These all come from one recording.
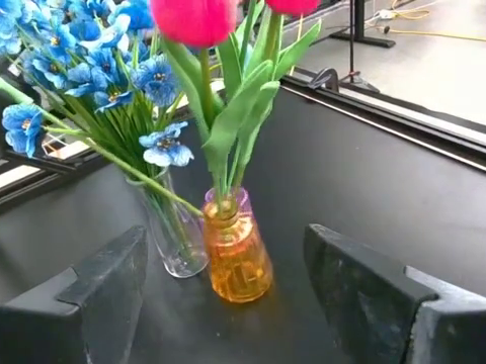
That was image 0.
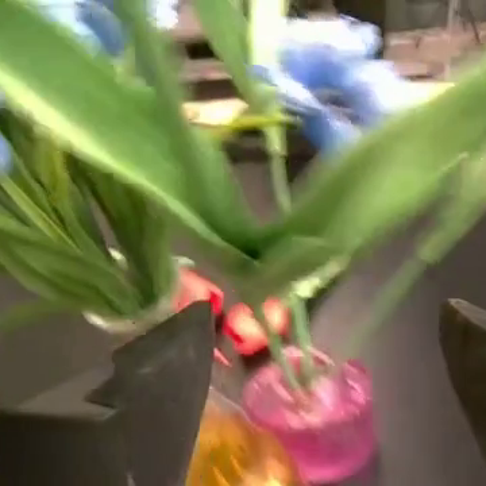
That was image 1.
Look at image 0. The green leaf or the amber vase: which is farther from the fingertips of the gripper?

the amber vase

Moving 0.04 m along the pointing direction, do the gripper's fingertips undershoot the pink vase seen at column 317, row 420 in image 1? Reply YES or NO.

YES

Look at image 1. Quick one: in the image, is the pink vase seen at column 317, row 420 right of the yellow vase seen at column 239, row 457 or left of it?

right

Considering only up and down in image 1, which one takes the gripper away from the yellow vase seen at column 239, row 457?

up

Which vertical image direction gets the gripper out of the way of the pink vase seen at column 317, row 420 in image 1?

up

